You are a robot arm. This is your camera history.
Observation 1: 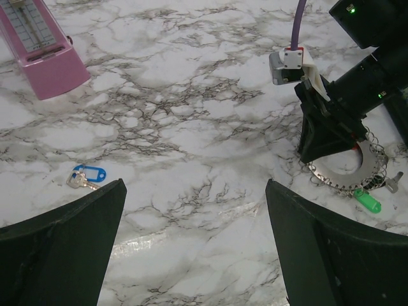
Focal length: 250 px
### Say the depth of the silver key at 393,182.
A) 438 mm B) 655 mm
A) 438 mm

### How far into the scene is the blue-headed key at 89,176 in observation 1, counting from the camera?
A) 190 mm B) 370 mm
B) 370 mm

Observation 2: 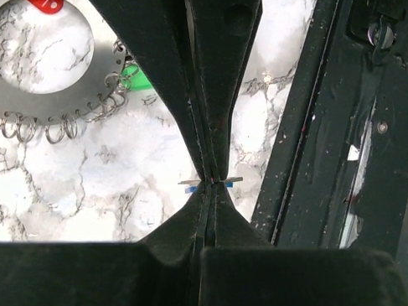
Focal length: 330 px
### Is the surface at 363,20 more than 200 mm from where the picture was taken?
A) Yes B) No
A) Yes

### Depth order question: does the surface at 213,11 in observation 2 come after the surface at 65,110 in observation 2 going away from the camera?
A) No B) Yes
A) No

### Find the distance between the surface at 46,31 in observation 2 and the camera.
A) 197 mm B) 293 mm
B) 293 mm

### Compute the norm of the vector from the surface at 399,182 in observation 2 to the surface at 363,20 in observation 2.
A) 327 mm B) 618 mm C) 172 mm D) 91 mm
C) 172 mm

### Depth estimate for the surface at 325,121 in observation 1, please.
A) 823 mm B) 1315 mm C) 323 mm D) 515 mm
C) 323 mm

